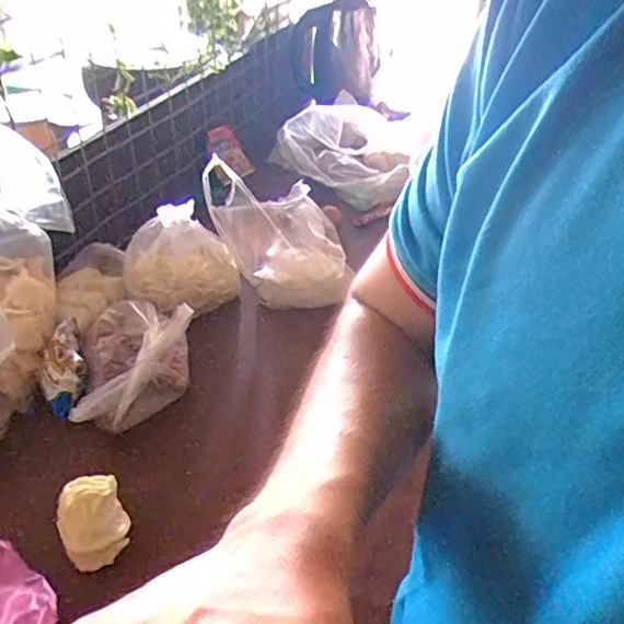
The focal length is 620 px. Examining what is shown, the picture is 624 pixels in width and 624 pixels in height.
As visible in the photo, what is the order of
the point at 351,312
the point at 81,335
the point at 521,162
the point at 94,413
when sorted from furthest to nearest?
1. the point at 81,335
2. the point at 94,413
3. the point at 351,312
4. the point at 521,162

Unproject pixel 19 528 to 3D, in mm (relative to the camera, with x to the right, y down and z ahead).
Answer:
(-294, 217, 623)

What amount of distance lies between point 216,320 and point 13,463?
25.2 cm

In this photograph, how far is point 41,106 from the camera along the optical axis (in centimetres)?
49.0

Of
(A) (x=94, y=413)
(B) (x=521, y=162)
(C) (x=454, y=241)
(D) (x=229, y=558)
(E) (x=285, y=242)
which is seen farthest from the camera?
(E) (x=285, y=242)

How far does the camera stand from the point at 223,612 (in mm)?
173

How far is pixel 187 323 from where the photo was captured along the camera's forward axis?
68.1cm

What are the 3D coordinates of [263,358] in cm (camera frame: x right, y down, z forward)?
(-5.8, 5.5, 73.7)

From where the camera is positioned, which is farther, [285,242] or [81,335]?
[285,242]

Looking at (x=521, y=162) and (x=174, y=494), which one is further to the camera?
(x=174, y=494)

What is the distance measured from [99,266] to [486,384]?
2.049 feet

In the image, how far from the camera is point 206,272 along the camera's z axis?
77.4 centimetres

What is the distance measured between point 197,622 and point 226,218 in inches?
24.46

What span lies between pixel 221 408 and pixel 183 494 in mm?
105

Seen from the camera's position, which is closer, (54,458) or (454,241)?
(454,241)

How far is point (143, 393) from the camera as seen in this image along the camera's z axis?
65.2 centimetres

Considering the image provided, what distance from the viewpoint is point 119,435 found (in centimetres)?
64.8

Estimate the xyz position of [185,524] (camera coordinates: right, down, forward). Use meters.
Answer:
(-0.144, 0.243, 0.709)

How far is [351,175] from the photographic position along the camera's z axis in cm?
94.5

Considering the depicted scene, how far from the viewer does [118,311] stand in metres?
0.708

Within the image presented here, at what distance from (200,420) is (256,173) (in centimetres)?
55.0

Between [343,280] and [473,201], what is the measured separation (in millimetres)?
519

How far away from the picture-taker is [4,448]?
0.621 meters
